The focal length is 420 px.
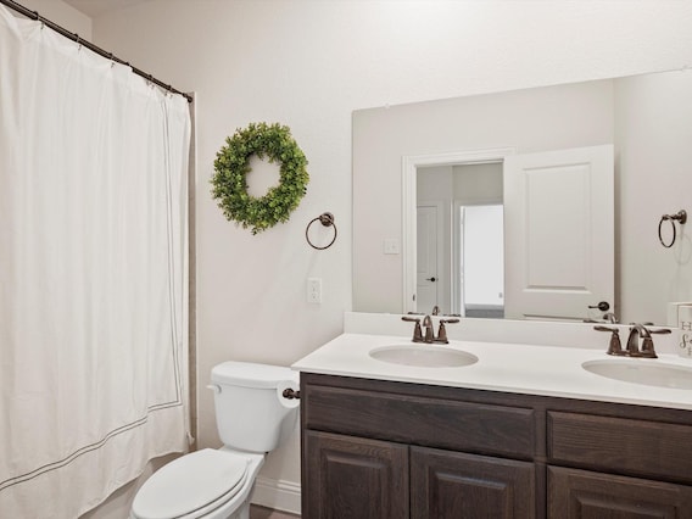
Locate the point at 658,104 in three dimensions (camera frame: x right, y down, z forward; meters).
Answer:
(1.19, -0.59, 1.56)

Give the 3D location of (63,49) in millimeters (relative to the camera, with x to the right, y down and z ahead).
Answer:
(-1082, -807, 1610)

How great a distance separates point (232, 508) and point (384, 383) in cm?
74

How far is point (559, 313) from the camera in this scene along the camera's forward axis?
1.70m

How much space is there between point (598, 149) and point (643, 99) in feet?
0.78

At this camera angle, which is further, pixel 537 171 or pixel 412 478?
pixel 537 171

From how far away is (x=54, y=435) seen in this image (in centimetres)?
155

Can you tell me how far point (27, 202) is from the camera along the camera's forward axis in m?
1.47

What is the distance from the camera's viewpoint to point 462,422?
127 cm

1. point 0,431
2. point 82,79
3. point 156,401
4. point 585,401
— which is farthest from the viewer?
point 156,401

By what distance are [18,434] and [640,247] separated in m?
2.35

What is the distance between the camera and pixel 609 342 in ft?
5.19

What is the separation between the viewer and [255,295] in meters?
2.20

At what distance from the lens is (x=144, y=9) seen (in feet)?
8.02

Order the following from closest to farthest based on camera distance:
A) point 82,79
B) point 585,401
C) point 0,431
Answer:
point 585,401 < point 0,431 < point 82,79

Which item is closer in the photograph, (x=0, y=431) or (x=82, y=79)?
(x=0, y=431)

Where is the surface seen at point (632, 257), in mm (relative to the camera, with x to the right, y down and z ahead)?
(1115, -7, 1601)

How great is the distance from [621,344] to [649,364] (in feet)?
0.54

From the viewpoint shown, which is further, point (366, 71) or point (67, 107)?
point (366, 71)

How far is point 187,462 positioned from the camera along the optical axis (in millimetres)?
1703

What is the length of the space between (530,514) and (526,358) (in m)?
0.50

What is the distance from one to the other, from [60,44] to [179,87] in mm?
794

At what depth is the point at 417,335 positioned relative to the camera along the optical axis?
178cm
